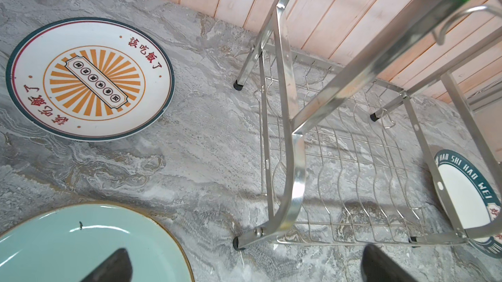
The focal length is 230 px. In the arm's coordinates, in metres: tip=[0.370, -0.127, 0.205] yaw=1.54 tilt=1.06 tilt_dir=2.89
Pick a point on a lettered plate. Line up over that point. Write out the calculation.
Lettered plate: pixel (89, 73)
Where the gripper would land: (180, 273)
Error right in the picture ~ -0.143 m
Error up in the picture ~ 0.211 m
Picture right, in the arm's axes = (cos(yaw), sin(yaw)) = (cos(1.54), sin(1.54)) = (0.031, 1.000)
Picture up, in the arm's axes = (-sin(yaw), cos(yaw)) = (-1.000, 0.031)
Move = error right * picture right + error up * picture up = -0.143 * (0.031, 1.000) + 0.211 * (-1.000, 0.031) = (-0.215, -0.136) m
Goal = tip + move = (0.370, -0.127) + (-0.215, -0.136) = (0.155, -0.263) m
Length of the move = sqrt((-0.215)**2 + (-0.136)**2) = 0.254 m
Lined up before the move (within 0.02 m)? 0.254 >= 0.02, so no
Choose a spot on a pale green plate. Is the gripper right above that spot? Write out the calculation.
Pale green plate: pixel (37, 260)
Where the gripper would land: (180, 273)
Error right in the picture ~ -0.127 m
Error up in the picture ~ 0.010 m
Picture right, in the arm's axes = (cos(yaw), sin(yaw)) = (cos(1.54), sin(1.54)) = (0.031, 1.000)
Picture up, in the arm's axes = (-sin(yaw), cos(yaw)) = (-1.000, 0.031)
Move = error right * picture right + error up * picture up = -0.127 * (0.031, 1.000) + 0.010 * (-1.000, 0.031) = (-0.014, -0.127) m
Goal = tip + move = (0.370, -0.127) + (-0.014, -0.127) = (0.356, -0.254) m
Length of the move = sqrt((-0.014)**2 + (-0.127)**2) = 0.128 m
Lined up (within 0.02 m)? 0.128 >= 0.02, so no
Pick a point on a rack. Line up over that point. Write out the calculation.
Rack: pixel (327, 141)
Where the gripper would land: (180, 273)
Error right in the picture ~ 0.235 m
Error up in the picture ~ 0.191 m
Picture right, in the arm's axes = (cos(yaw), sin(yaw)) = (cos(1.54), sin(1.54)) = (0.031, 1.000)
Picture up, in the arm's axes = (-sin(yaw), cos(yaw)) = (-1.000, 0.031)
Move = error right * picture right + error up * picture up = 0.235 * (0.031, 1.000) + 0.191 * (-1.000, 0.031) = (-0.184, 0.241) m
Goal = tip + move = (0.370, -0.127) + (-0.184, 0.241) = (0.186, 0.114) m
Length of the move = sqrt((-0.184)**2 + 0.241**2) = 0.303 m
Lined up before the move (within 0.02 m)? 0.303 >= 0.02, so no
